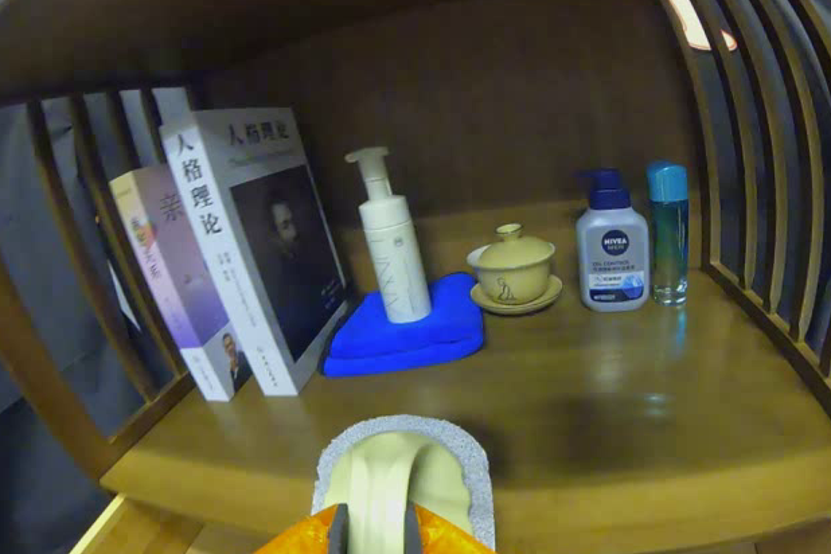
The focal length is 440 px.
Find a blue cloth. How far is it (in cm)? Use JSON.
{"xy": [378, 346], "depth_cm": 36.6}
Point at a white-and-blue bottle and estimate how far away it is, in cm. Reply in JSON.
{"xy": [611, 225], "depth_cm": 31.6}
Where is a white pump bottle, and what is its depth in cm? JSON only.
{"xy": [383, 211], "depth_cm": 36.5}
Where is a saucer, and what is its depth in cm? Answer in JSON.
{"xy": [533, 305], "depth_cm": 38.0}
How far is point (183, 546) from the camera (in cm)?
33.9
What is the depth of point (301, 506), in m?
0.241
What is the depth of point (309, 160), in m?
0.452
